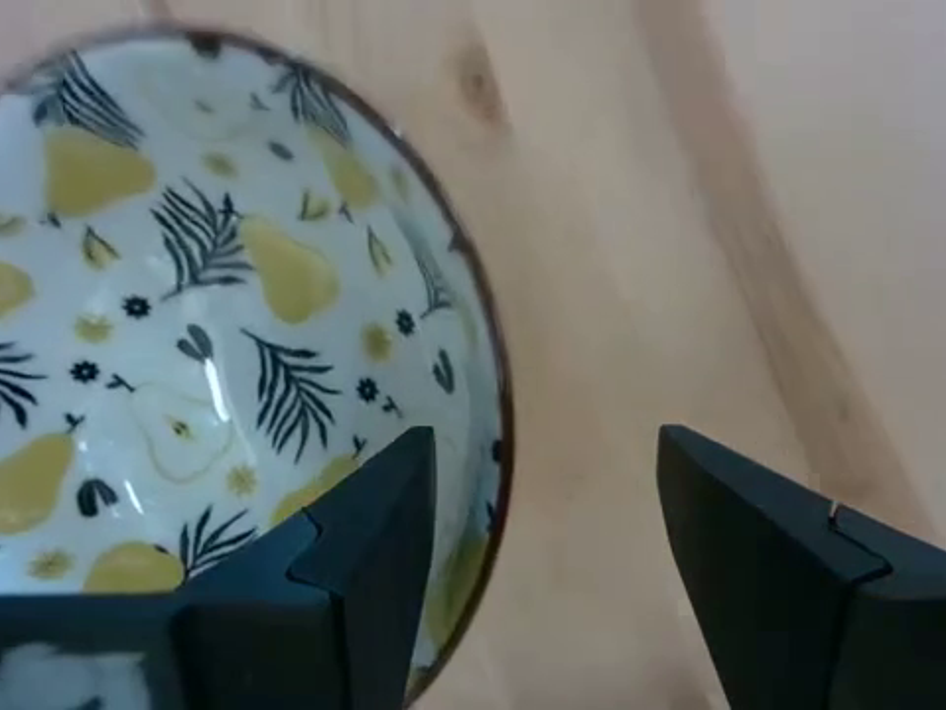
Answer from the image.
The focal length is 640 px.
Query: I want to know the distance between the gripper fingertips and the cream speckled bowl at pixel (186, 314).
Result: 92 millimetres.
